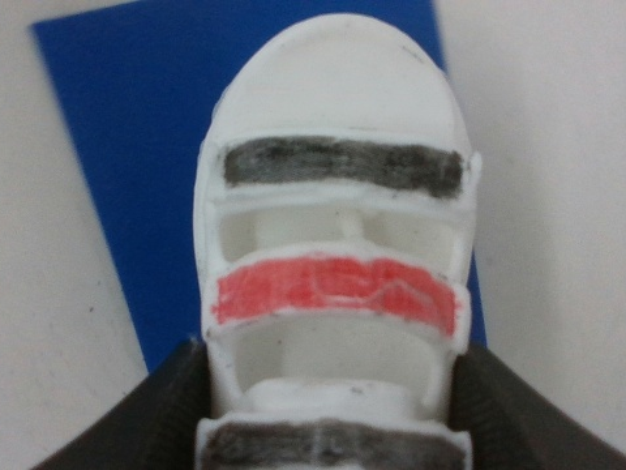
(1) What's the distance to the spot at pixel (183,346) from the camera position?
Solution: approx. 114 millimetres
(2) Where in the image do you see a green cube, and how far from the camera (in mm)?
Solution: No green cube in view, so I can't say.
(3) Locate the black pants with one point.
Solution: I can't see the black pants here.
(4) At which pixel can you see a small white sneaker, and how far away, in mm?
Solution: (333,235), 95 millimetres
